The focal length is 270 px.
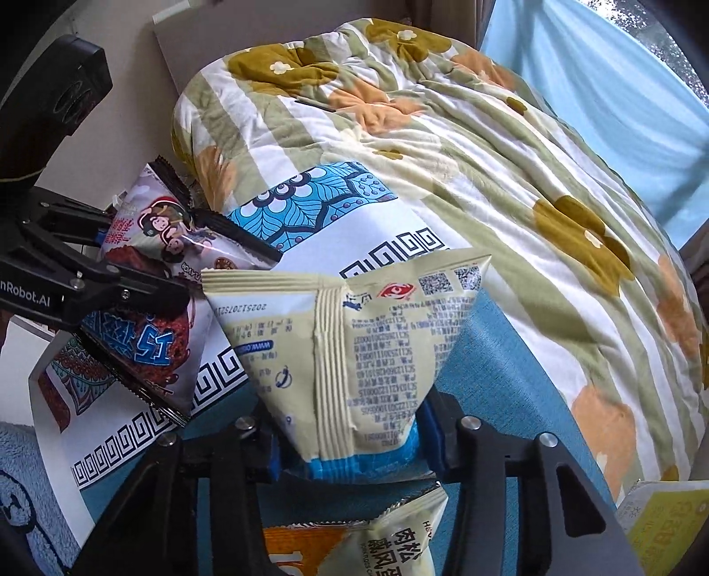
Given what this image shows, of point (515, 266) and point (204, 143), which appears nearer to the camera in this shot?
point (515, 266)

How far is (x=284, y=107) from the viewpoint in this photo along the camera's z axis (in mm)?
556

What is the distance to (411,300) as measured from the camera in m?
0.088

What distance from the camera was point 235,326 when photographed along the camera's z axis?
88mm

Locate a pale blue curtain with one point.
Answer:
(621, 98)

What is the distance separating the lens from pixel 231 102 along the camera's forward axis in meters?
0.532

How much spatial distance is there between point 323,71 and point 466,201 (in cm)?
57.9

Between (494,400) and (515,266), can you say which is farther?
(515,266)

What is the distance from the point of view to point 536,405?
148 millimetres

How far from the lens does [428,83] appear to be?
0.634 m

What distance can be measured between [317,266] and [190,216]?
3.69 inches

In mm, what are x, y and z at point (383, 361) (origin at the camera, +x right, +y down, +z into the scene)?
(8, 17, 78)

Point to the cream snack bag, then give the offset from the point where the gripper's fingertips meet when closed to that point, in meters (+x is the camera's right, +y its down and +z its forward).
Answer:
(350,337), offset (-0.003, -0.026, -0.048)

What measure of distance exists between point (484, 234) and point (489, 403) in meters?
0.348

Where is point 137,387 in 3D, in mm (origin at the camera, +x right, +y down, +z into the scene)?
(-129, 51, 117)

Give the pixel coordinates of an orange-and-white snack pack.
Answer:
[355,541]

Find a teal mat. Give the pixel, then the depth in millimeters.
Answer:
[501,368], 158 millimeters

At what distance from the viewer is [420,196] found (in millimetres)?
455

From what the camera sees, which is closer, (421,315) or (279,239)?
(421,315)

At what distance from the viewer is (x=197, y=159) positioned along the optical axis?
58.4 centimetres

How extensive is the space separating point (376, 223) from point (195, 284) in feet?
0.446

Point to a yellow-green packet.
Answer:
[665,523]
